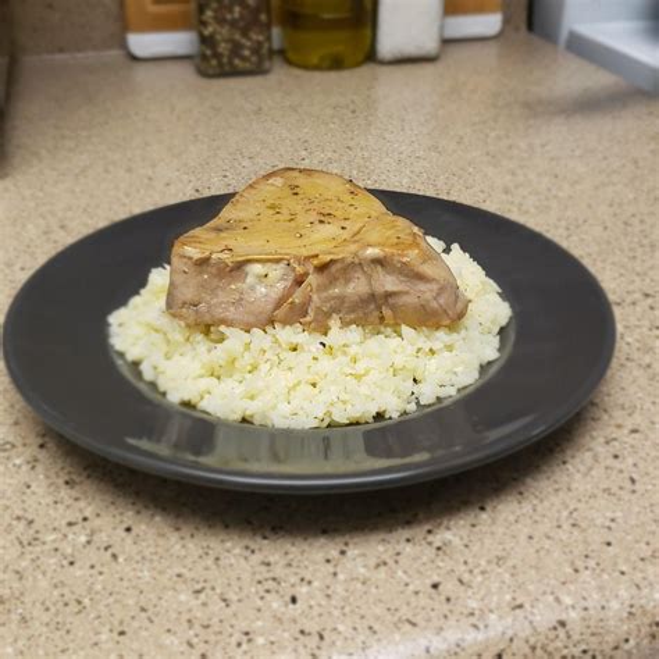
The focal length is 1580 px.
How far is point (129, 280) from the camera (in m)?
0.759
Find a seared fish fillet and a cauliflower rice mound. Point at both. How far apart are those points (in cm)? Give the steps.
Seared fish fillet: pixel (309, 262), depth ≈ 68.0 cm
Cauliflower rice mound: pixel (310, 358), depth ≈ 66.9 cm
Gap across the image ≈ 4.1 cm
Depth gap = 68.0 − 66.9 = 1.1 cm
Straight-line distance = √(gap across the image² + depth gap²) = √(4.1² + 1.1²) = 4.2 cm
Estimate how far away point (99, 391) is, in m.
0.665
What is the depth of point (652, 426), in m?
0.692
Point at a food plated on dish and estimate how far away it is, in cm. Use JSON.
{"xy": [310, 309], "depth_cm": 68.0}
